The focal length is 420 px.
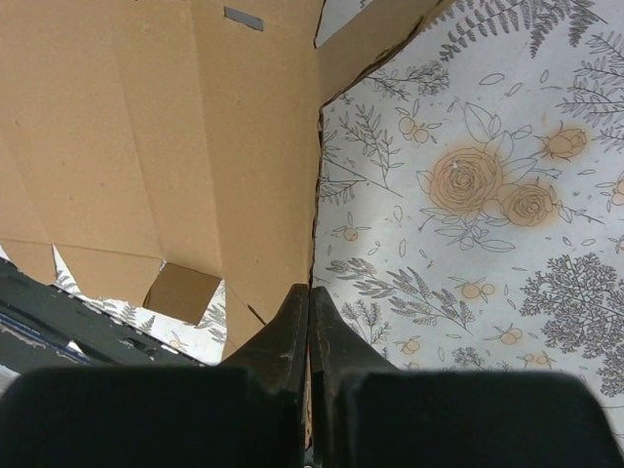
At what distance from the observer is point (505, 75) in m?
0.224

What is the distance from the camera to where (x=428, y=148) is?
24.6 cm

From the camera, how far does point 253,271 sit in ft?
0.922

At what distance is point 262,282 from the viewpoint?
0.279m

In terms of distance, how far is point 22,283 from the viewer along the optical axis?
343 mm

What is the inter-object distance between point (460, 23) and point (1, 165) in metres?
0.304

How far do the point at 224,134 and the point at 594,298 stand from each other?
254mm

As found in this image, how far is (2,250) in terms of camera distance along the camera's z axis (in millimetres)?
331

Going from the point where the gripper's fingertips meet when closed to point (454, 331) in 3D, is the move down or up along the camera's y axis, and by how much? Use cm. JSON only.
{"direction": "down", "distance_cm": 4.9}

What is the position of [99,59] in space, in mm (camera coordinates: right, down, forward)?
(-118, -97, 234)

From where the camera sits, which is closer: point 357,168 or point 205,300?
point 357,168

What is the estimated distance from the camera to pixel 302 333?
0.097 metres

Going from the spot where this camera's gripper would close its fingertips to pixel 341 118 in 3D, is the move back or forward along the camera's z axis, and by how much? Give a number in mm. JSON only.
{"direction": "forward", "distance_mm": 98}

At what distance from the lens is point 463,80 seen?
22.8 centimetres

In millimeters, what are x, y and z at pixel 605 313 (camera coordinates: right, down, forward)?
(193, 52, 273)

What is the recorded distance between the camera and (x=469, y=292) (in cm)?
28.3

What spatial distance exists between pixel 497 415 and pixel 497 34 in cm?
23.4

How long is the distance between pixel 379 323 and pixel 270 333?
22.1 cm

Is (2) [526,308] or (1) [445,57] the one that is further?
(2) [526,308]

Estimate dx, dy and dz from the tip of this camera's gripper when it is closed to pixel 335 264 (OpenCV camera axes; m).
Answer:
(0.017, 0.001, 0.140)

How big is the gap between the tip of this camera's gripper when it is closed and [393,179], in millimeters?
131

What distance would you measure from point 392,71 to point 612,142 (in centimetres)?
12.7

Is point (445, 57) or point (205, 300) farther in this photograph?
point (205, 300)

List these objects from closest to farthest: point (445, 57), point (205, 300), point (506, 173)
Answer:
point (445, 57), point (506, 173), point (205, 300)

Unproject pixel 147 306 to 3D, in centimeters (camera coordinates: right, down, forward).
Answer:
(-12.2, 5.4, 31.1)

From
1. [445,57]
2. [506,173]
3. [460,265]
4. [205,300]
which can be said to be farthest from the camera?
[205,300]
